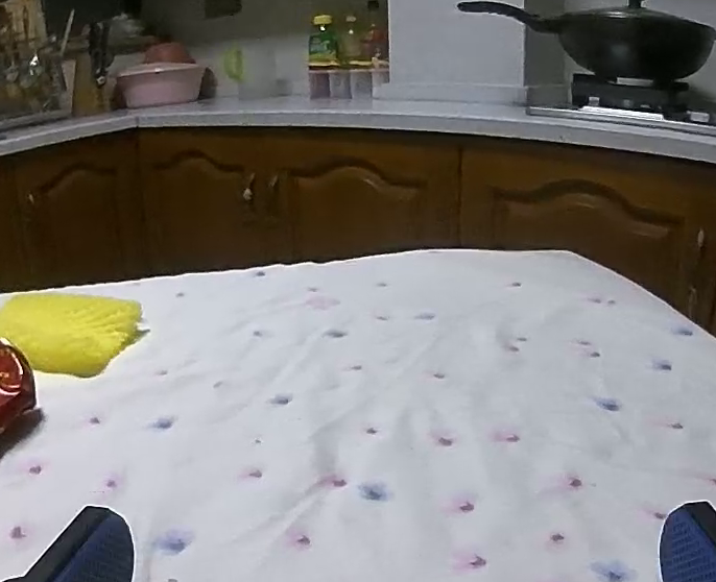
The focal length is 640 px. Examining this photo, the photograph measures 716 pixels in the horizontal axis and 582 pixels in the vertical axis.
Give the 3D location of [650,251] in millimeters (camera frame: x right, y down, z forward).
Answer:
(456, -66, 935)

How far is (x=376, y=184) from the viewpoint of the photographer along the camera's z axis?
119.9 centimetres

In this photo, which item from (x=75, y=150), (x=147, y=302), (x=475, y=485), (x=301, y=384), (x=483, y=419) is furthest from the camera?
(x=75, y=150)

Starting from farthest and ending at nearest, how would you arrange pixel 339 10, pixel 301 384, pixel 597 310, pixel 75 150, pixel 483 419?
pixel 339 10
pixel 75 150
pixel 597 310
pixel 301 384
pixel 483 419

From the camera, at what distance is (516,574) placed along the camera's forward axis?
0.243 meters

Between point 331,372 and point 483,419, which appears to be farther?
point 331,372

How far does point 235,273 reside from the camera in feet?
2.046

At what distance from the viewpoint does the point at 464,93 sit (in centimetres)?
136.1

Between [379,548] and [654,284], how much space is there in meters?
0.829

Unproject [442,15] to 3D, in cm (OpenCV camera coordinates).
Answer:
(18.0, -61.5, 133.3)

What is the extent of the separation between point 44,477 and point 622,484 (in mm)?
306

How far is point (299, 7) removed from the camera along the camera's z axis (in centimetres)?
182.1

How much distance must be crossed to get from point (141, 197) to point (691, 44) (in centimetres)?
133.4

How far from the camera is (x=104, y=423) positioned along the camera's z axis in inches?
14.42

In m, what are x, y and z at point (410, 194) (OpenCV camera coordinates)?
(0.094, -0.176, 1.161)

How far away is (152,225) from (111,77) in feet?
2.040

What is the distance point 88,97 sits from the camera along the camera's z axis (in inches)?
70.65

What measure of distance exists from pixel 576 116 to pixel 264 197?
2.192 feet

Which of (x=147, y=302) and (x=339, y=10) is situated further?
(x=339, y=10)

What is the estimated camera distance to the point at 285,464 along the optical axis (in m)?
0.327

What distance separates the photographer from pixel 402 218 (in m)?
1.183

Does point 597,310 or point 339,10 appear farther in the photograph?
point 339,10

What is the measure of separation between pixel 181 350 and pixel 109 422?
0.333ft
